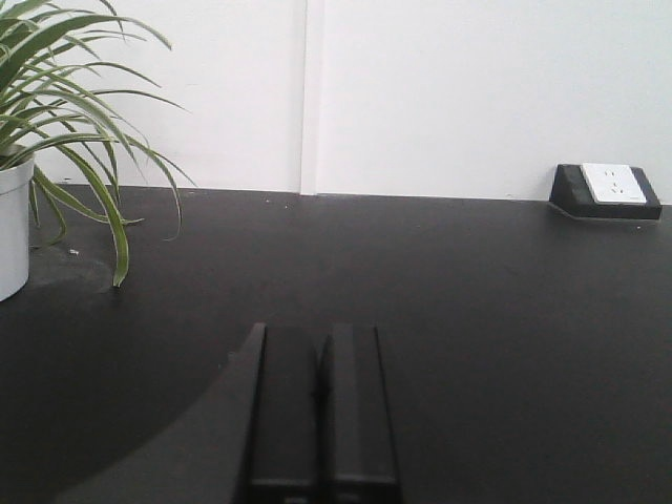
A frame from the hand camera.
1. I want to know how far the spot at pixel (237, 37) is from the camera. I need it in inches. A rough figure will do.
I'd say 31in.
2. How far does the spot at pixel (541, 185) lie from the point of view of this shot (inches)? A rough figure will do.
36in or so.
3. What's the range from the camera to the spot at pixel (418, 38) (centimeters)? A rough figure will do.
Looks like 82cm.
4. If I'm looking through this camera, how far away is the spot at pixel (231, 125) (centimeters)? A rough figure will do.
The spot at pixel (231, 125) sits about 84cm away.
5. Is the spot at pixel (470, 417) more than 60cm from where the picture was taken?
nope
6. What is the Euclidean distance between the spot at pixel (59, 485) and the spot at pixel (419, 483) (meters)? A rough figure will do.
Just about 0.31m.
